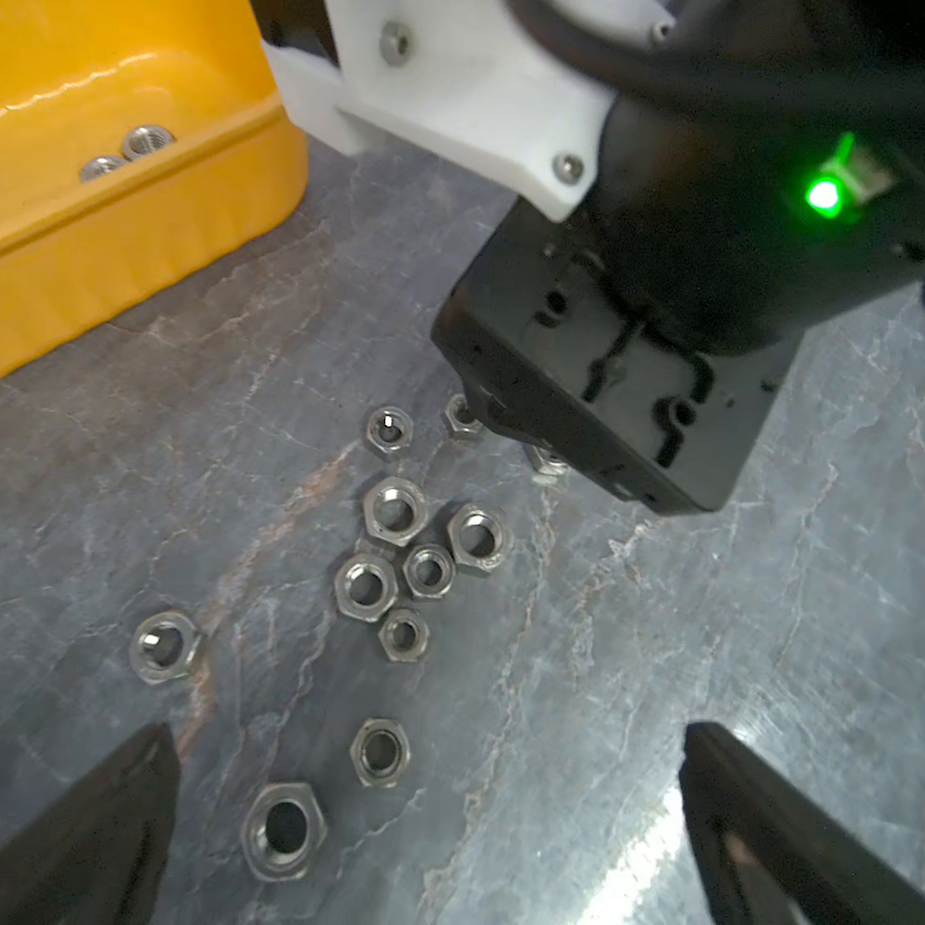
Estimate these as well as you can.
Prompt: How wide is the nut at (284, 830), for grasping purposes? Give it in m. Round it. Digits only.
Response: 0.03

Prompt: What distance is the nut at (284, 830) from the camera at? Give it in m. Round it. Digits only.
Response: 0.17

